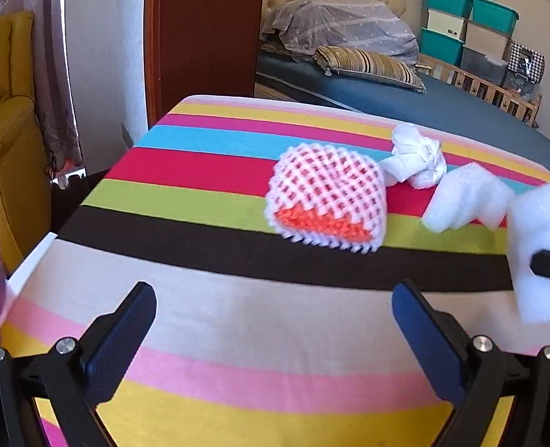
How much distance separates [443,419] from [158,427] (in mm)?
151

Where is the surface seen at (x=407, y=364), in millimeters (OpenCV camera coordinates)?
(78, 84, 143)

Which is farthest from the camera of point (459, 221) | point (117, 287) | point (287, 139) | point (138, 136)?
point (138, 136)

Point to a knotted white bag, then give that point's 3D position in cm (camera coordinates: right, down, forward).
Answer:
(416, 159), at (13.7, -6.0, 24.9)

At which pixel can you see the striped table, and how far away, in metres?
[229,365], 0.140 metres

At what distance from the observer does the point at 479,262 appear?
206mm

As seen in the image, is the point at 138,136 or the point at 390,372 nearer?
the point at 390,372

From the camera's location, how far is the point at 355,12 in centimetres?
143.0

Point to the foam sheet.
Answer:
(541,215)

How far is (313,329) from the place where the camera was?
0.525ft

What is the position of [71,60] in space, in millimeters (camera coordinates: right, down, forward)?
(-937, -725, 908)

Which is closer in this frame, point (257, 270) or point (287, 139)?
point (257, 270)

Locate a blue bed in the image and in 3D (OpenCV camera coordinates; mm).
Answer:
(439,103), at (804, -571, 1150)

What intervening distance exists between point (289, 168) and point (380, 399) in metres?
0.164

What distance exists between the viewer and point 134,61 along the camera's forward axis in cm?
68.6

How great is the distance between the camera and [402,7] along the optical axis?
6.985ft

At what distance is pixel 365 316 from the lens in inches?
6.60

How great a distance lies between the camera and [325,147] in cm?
20.9

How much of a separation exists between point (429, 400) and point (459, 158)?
359 mm

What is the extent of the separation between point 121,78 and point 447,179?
121.5cm

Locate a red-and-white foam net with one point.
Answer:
(327,196)

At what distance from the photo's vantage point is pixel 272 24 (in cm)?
138.3
